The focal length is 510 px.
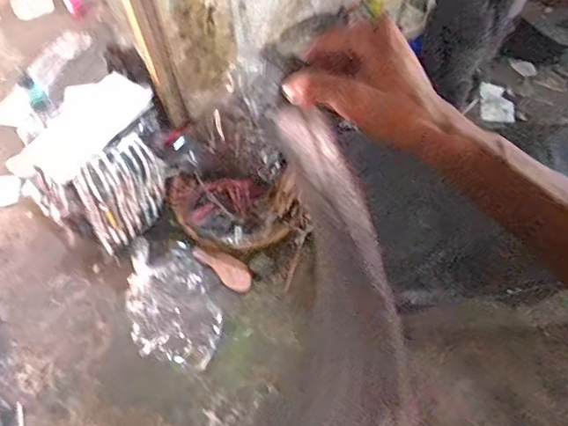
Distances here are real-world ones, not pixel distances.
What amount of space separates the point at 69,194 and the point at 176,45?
58.3cm

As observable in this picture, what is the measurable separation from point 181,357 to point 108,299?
31.2 centimetres

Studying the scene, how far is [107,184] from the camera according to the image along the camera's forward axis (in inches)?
62.35

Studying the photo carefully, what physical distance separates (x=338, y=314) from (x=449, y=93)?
106.7 centimetres

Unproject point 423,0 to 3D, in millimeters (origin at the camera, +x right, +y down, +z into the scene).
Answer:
(539, -823, 1963)

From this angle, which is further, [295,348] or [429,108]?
[295,348]

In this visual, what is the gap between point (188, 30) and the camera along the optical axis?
157.9cm

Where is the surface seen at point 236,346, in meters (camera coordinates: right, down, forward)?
(-0.143, 0.401, 1.527)

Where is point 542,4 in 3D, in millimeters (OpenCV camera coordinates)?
(1086, -874, 2127)

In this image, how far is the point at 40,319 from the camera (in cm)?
162.2

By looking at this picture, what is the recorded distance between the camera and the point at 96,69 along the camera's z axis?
2.058m

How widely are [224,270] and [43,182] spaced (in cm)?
67.5

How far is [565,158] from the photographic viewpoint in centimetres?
150.2

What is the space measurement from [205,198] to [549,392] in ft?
3.892

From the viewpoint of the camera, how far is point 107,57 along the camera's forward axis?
183.3 cm

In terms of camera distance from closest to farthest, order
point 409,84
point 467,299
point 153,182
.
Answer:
1. point 409,84
2. point 467,299
3. point 153,182

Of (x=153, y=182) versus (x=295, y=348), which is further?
(x=153, y=182)

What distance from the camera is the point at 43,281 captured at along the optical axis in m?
1.687

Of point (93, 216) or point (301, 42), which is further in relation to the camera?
point (301, 42)

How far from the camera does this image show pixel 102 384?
1477mm

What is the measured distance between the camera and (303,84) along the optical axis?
38.8cm

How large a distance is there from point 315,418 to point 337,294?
0.359 metres

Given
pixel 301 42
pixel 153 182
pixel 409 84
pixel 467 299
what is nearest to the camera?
pixel 409 84
